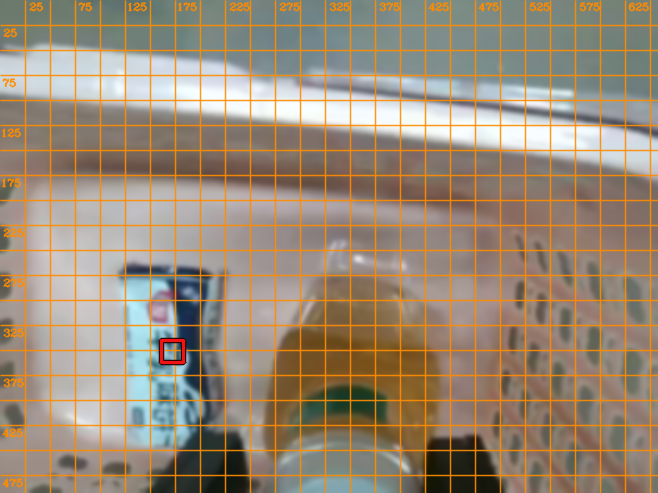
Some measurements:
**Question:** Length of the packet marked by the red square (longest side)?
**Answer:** I make the packet marked by the red square about 8.9 cm.

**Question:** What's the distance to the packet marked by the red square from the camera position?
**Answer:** It's about 25.6 cm away.

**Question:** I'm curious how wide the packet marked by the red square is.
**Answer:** 4.2 cm or so.

